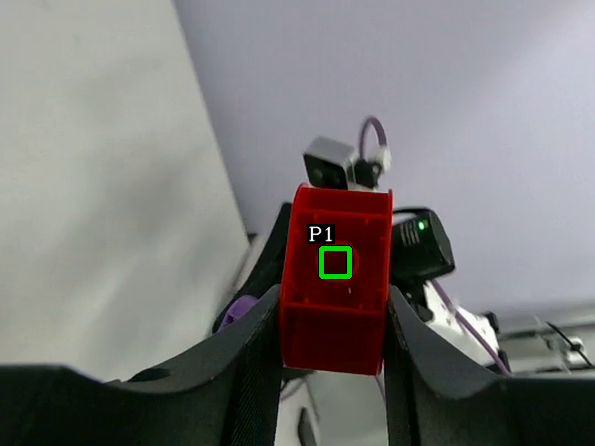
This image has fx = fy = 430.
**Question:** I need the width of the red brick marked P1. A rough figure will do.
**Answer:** To fit around the red brick marked P1, the fingers should spread 3 cm.

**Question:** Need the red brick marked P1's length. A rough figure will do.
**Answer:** Lengthwise, the red brick marked P1 comes in at around 6 cm.

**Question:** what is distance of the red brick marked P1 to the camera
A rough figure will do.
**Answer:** The red brick marked P1 appears at a camera distance of 13 cm.

